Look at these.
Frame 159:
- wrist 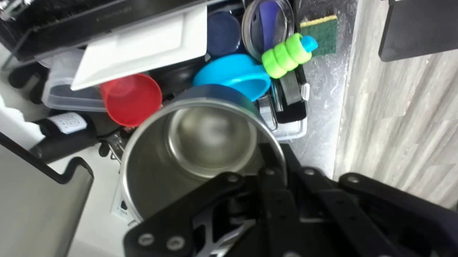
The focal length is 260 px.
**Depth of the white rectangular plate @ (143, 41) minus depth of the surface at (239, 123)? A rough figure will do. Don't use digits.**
Five inches

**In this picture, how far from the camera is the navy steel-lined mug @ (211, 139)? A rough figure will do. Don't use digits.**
Nine inches

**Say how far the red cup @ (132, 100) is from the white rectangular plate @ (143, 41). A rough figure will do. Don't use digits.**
Three inches

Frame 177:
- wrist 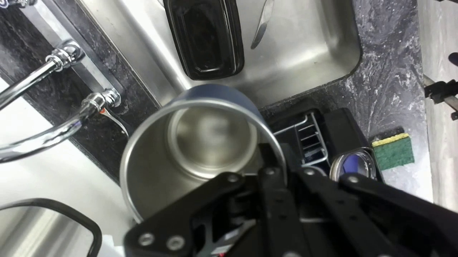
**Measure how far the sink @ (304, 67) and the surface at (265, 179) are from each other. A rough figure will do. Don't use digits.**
Twenty inches

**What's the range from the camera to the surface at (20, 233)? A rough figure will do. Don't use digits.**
Nine inches

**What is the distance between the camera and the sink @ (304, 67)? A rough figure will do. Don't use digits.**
Twenty-three inches

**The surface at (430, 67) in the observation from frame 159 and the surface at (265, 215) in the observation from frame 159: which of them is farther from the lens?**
The surface at (430, 67) in the observation from frame 159

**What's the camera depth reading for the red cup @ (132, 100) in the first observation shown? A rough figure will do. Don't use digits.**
Fifteen inches

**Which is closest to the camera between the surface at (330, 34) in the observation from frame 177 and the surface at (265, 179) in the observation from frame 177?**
The surface at (265, 179) in the observation from frame 177

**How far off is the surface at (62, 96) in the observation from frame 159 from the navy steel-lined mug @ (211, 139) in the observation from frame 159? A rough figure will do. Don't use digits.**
Fourteen inches

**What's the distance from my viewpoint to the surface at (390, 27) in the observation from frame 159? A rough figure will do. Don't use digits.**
Twenty-one inches

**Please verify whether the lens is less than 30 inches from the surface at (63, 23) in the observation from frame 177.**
Yes

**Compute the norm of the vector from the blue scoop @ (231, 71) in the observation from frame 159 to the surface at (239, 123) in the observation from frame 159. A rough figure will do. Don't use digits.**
Six inches

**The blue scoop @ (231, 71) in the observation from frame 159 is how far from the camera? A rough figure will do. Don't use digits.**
Thirteen inches

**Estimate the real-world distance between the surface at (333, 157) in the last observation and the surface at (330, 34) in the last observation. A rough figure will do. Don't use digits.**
Twelve inches

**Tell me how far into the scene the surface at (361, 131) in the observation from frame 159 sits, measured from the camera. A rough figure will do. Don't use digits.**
Eighty-eight inches

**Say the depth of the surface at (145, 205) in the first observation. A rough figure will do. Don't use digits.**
Seven inches

